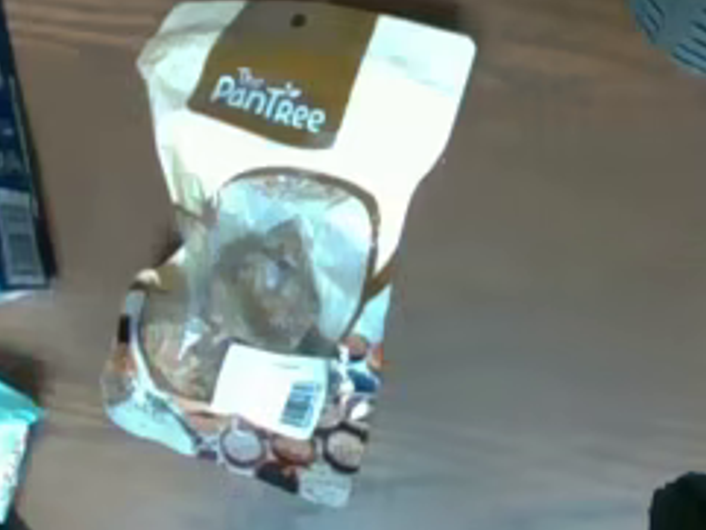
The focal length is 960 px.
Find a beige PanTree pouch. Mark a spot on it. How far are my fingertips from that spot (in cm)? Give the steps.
Where the fingertips would meet: pixel (311, 522), depth ~ 9.5 cm
Beige PanTree pouch: pixel (303, 86), depth ~ 41.1 cm
Ahead = object depth - fingertip depth = 41.1 - 9.5 = 31.6 cm
Right of the fingertips ~ -0.7 cm
Down from the fingertips ~ -7.7 cm
Straight-line distance = sqrt(ahead**2 + right**2 + down**2) = sqrt(31.6**2 + (-0.7)**2 + (-7.7)**2) = 32.5 cm
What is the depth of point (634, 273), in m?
0.429
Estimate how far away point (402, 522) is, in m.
0.435
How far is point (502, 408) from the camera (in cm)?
43.3
